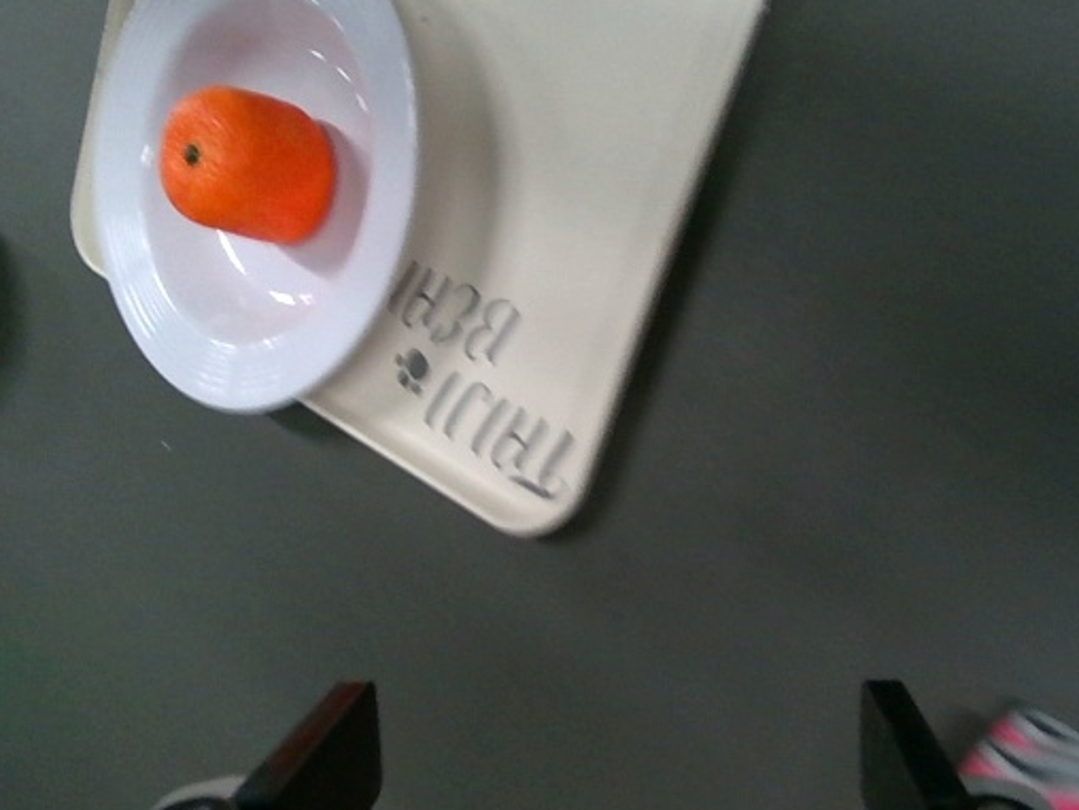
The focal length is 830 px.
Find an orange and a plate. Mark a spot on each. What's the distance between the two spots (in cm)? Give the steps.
Orange: at (249, 162), depth ≈ 34.5 cm
Plate: at (266, 3), depth ≈ 37.5 cm
Difference across the image ≈ 8.4 cm
Depth difference = 37.5 - 34.5 = 3.0 cm
Total distance = sqrt(difference across the image^2 + depth difference^2) = sqrt(8.4^2 + 3.0^2) = 8.9 cm
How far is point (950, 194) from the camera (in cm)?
26.8
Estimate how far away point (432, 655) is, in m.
0.380
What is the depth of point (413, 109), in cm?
32.5
